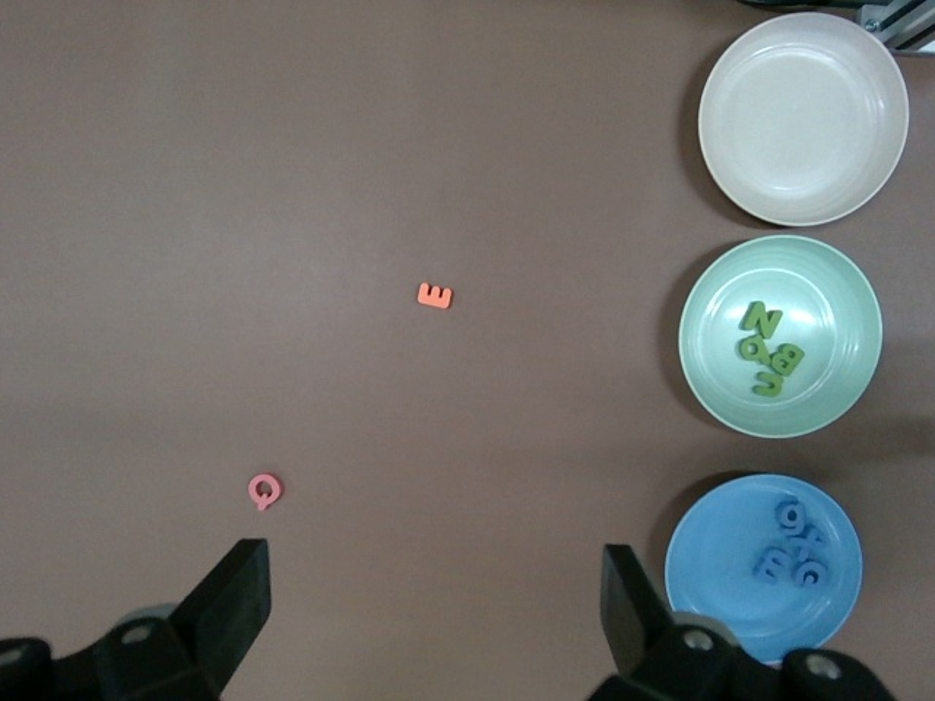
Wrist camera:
<question>What does the green plate at column 804, row 278 measure across?
(A) 112 mm (B) 340 mm (C) 592 mm (D) 195 mm</question>
<answer>(D) 195 mm</answer>
<question>Need depth of the green plate at column 804, row 278 from the camera.
(A) 561 mm (B) 140 mm (C) 222 mm (D) 353 mm</question>
<answer>(A) 561 mm</answer>
<question>Depth reading at the blue plate at column 764, row 558?
(A) 580 mm (B) 1125 mm</question>
<answer>(A) 580 mm</answer>
